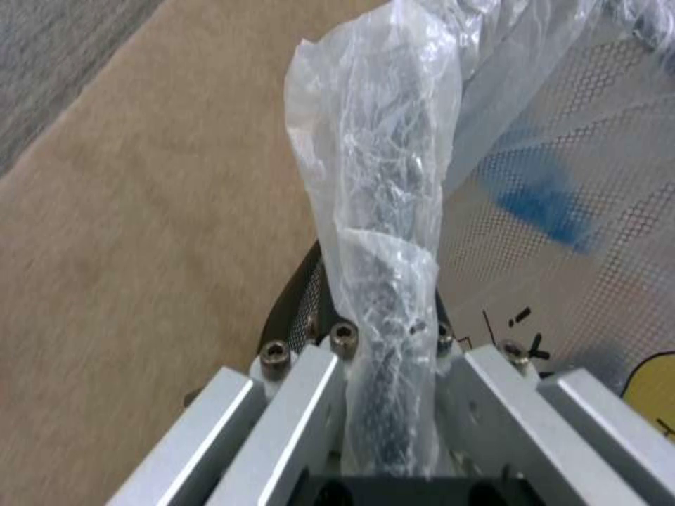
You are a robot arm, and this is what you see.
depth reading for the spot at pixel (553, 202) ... 20.9 cm
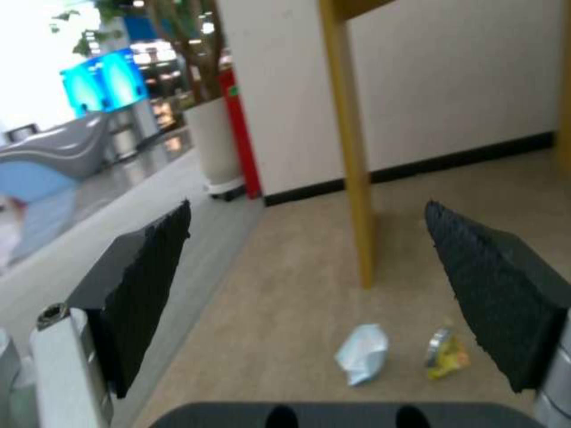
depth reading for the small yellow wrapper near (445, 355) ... 55.3 cm
